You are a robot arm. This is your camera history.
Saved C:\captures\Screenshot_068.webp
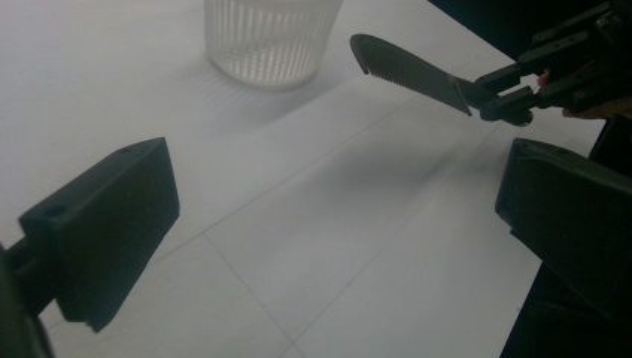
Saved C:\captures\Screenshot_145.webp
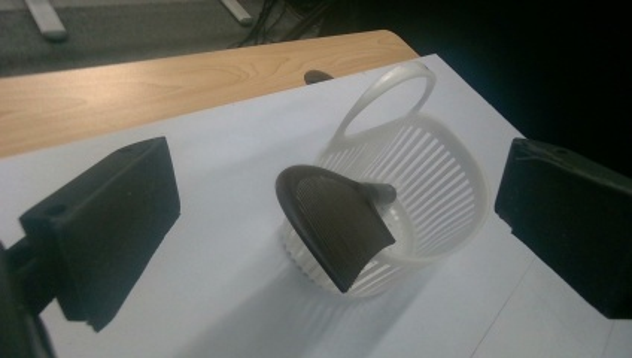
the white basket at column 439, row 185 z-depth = 26.4 cm
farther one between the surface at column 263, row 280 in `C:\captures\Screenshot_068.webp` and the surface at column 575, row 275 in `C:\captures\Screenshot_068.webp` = the surface at column 263, row 280 in `C:\captures\Screenshot_068.webp`
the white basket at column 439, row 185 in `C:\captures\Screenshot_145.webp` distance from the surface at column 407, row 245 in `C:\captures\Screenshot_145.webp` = 6.0 cm
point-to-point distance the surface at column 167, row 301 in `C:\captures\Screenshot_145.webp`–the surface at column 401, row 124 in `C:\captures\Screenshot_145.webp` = 20.1 cm
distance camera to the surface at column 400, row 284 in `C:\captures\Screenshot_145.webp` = 26.8 cm
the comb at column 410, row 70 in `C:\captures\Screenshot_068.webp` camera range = 23.1 cm
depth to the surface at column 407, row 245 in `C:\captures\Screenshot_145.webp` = 28.5 cm
